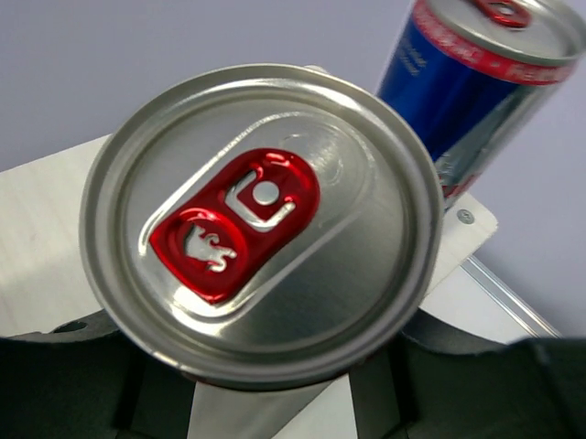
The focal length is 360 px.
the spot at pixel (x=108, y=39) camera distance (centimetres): 29.6
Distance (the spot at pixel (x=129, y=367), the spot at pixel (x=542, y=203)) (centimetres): 64.8
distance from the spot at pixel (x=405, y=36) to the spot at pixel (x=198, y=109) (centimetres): 7.3
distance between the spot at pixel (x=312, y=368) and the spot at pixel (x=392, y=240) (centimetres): 3.2
